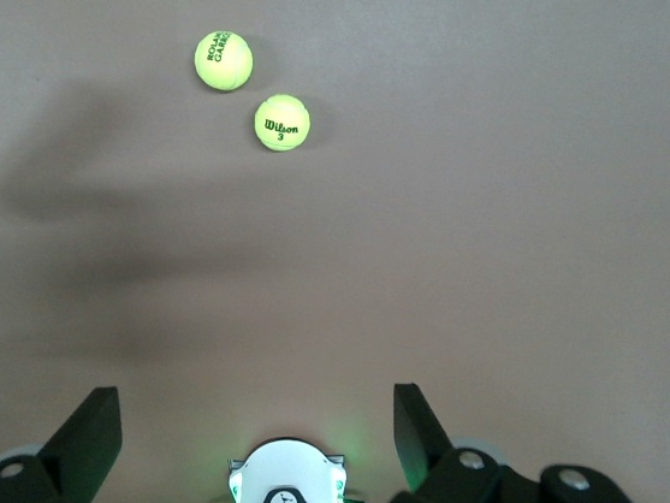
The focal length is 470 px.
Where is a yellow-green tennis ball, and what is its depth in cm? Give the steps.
Pixel: (221, 55)
Edge pixels: (223, 31), (223, 89)
Size in pixels = 89 − 31 = 58 px
Real size ≈ 6.4 cm
Depth = focal length × real size ÷ size in pixels = 470 × 6.4 ÷ 58 = 51.9 cm
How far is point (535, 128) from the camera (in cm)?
60.9
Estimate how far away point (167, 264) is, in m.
0.658
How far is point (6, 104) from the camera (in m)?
0.599
